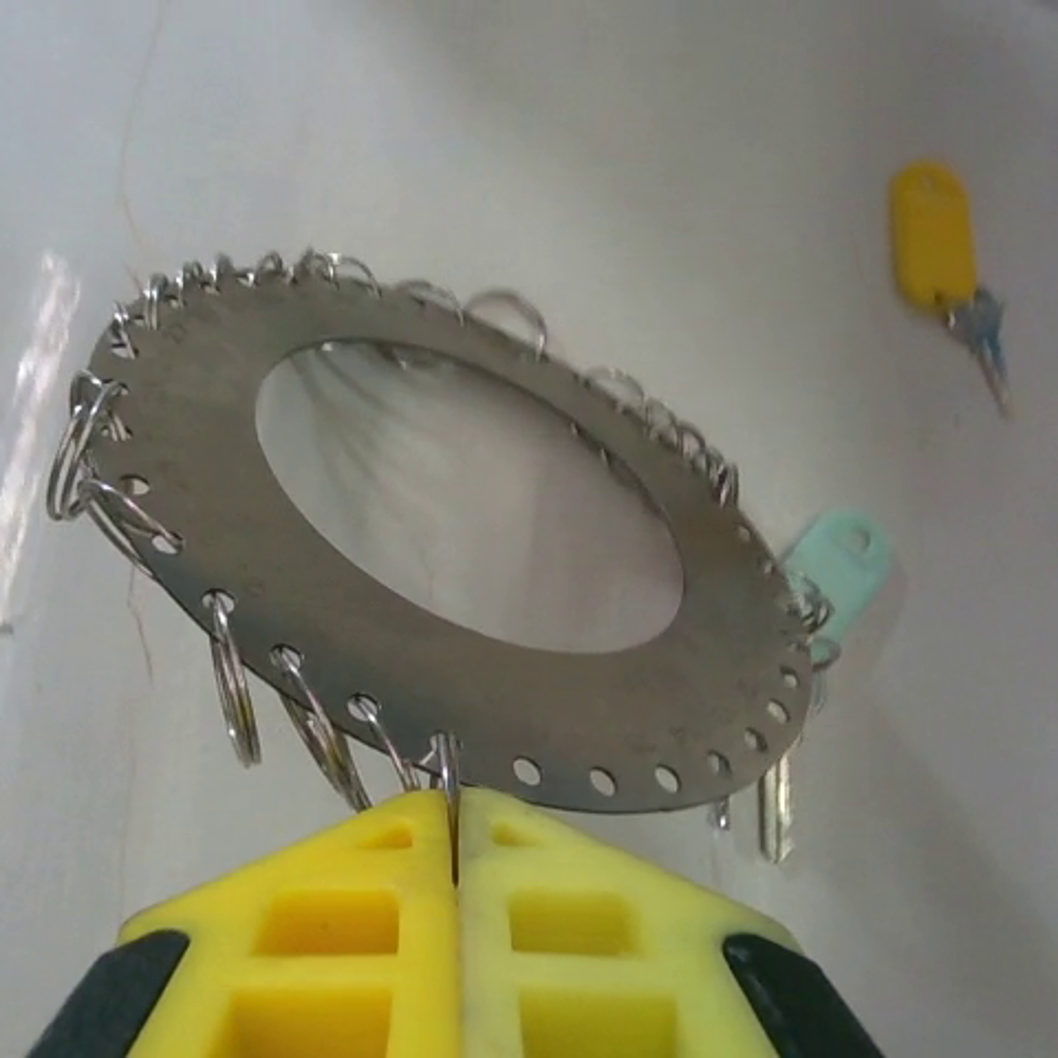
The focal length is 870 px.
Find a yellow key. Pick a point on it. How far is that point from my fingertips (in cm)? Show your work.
Where the fingertips would meet: at (455, 838), depth: about 9.4 cm
Yellow key: at (935, 254), depth: about 23.7 cm
Forward = object depth - fingertip depth = 23.7 - 9.4 = 14.3 cm
Right of the fingertips: about 13.5 cm
Down from the fingertips: about -10.9 cm
Straight-line distance = sqrt(forward^2 + right^2 + down^2) = sqrt(14.3^2 + 13.5^2 + (-10.9)^2) = 22.5 cm
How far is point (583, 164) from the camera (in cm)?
23.2
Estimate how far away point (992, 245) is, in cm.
24.7
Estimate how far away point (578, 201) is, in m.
0.229
